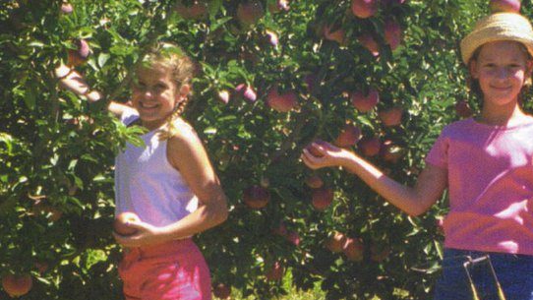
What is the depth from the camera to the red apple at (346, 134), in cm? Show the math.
Opposite edges: (355, 125), (341, 147)
True size across the view ≈ 8.0 cm
Size in the image = √((355 - 341)² + (147 - 125)²) = 26 px
Focal length ≈ 950 px
Depth = focal length × true size / size in the image = 950 × 8.0 / 26 = 292.3 cm
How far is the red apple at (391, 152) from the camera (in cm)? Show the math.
Opposite edges: (380, 151), (403, 151)
True size across the view ≈ 7.8 cm
Size in the image = 403 - 380 = 23 px
Depth = focal length × true size / size in the image = 950 × 7.8 / 23 = 322.2 cm
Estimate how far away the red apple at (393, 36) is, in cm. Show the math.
Opposite edges: (393, 20), (392, 50)
True size across the view ≈ 8.6 cm
Size in the image = √((393 - 392)² + (50 - 20)²) = 30 px
Depth = focal length × true size / size in the image = 950 × 8.6 / 30 = 272.3 cm
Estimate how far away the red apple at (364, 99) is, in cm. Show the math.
Opposite edges: (351, 100), (378, 100)
True size across the view ≈ 8.4 cm
Size in the image = 378 - 351 = 27 px
Depth = focal length × true size / size in the image = 950 × 8.4 / 27 = 295.6 cm
